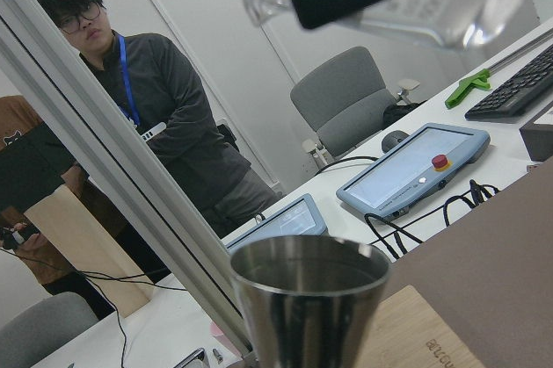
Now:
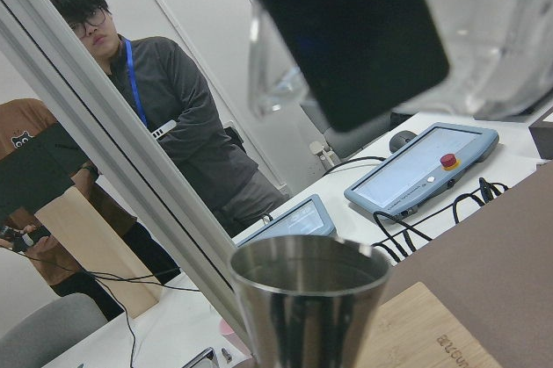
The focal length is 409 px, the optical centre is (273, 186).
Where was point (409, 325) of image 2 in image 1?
[398, 329]
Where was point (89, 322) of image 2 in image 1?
[80, 321]
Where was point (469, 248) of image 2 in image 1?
[459, 251]
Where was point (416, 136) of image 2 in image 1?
[408, 136]
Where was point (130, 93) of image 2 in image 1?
[122, 90]
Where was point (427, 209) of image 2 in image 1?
[418, 210]
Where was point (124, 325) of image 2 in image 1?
[115, 324]
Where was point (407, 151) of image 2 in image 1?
[399, 151]
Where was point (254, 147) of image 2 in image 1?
[247, 145]
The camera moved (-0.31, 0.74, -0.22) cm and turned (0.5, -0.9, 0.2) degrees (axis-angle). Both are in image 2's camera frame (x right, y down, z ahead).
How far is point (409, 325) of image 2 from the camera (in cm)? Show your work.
Same point in image 1: (398, 329)
Lens distortion: small
Without the rotation = (398, 329) rotated by (-0.5, 0.9, -0.2) degrees = (406, 333)
Shift in y = 333 - 325 = 8 px, too small to triangulate
Depth: about 42.6 cm
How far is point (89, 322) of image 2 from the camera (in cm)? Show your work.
Same point in image 1: (80, 321)
Lens distortion: small
Without the rotation = (80, 321) rotated by (-0.5, 0.9, -0.2) degrees = (88, 325)
Shift in y = 325 - 322 = 3 px, too small to triangulate
Depth: about 127.1 cm
